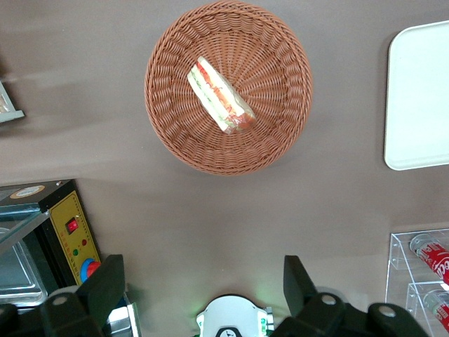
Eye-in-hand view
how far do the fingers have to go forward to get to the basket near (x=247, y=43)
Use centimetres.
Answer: 36.0 centimetres
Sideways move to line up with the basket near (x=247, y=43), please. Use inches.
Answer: 2.0 inches right
